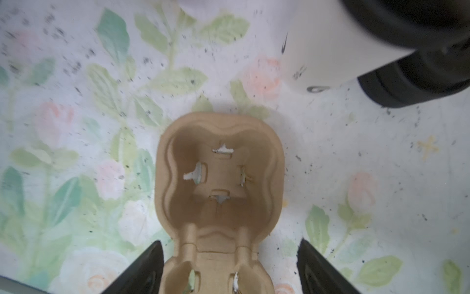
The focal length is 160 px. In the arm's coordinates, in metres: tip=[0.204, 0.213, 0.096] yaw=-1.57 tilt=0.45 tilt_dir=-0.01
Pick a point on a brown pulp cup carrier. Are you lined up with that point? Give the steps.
Brown pulp cup carrier: pixel (219, 179)
Going straight down, the gripper lands at: (228, 211)
Gap right in the image ≈ -0.010 m
Gap up in the image ≈ 0.025 m
Image right, in the arm's axes = (cos(yaw), sin(yaw)) = (cos(-1.57), sin(-1.57)) = (0.001, -1.000)
Image up, in the arm's axes = (-sin(yaw), cos(yaw)) = (1.000, 0.001)
Move = gap right × image right + gap up × image up = -0.010 × (0.001, -1.000) + 0.025 × (1.000, 0.001) = (0.025, 0.010) m
Goal = tip + move = (0.204, 0.213) + (0.025, 0.010) = (0.229, 0.223) m
Length of the move = √(0.025² + 0.010²) = 0.027 m
Lined up (within 0.02 m)? 0.027 ≥ 0.02, so no
